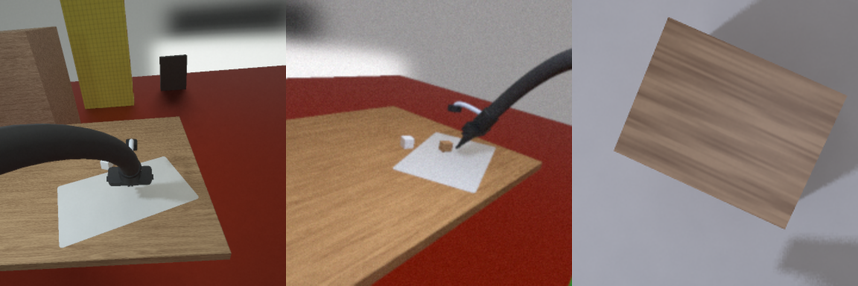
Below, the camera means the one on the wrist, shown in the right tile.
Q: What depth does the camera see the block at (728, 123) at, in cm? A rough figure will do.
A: Maybe 10 cm.
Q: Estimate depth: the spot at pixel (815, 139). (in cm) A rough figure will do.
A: That's 10 cm.
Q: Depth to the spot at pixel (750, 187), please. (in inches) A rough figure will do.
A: Approximately 4 in.
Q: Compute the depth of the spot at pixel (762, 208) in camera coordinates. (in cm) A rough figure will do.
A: Roughly 10 cm from the viewpoint.
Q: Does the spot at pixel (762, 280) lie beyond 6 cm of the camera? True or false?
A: true
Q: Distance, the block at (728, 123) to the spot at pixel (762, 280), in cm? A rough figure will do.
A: Straight line: 5 cm.
